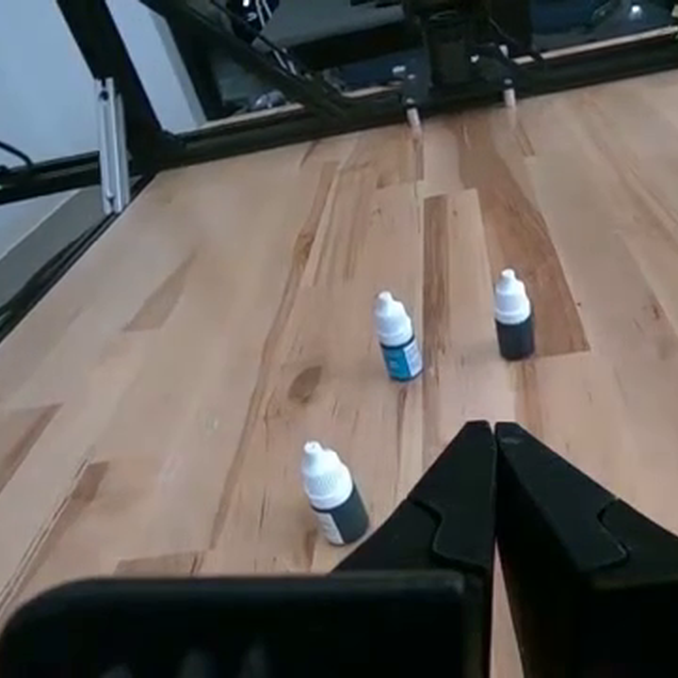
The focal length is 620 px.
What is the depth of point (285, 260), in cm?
46.9
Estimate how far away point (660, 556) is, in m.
0.061
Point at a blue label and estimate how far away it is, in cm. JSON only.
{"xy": [402, 356], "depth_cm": 31.8}
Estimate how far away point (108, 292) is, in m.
0.486
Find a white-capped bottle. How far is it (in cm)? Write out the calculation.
Position in the image: (511, 300)
Opposite edges: (508, 269), (517, 359)
Span in pixels = √((517 − 508)² + (359 − 269)²) = 90 px
Real span ≈ 4.7 cm
Distance = focal length × real span ÷ span in pixels = 620 × 4.7 ÷ 90 = 32.4 cm
